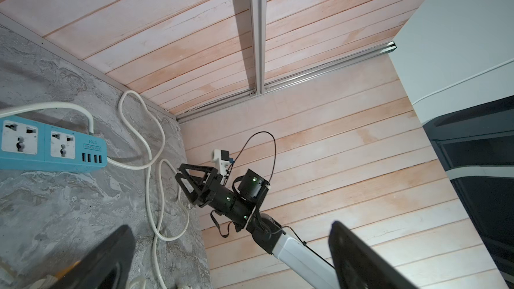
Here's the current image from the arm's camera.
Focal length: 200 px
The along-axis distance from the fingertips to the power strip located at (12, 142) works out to 4.7 in.
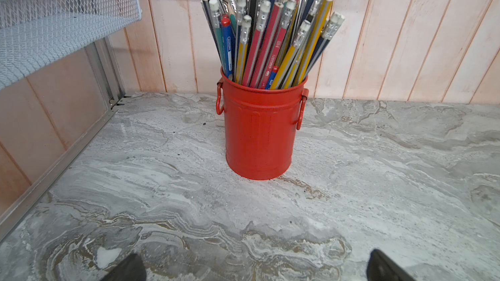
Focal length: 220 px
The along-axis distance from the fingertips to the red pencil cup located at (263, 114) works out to 5.7 in.
